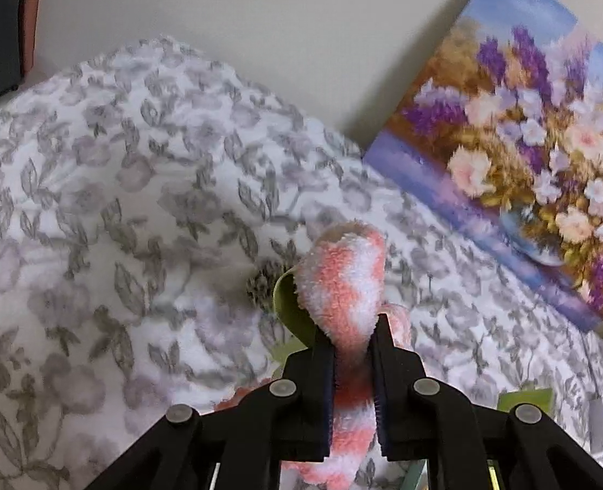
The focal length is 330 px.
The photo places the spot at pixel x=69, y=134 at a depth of 0.347m.
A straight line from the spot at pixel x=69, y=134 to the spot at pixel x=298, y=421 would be 0.456m long.
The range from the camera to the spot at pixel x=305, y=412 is 0.073m.
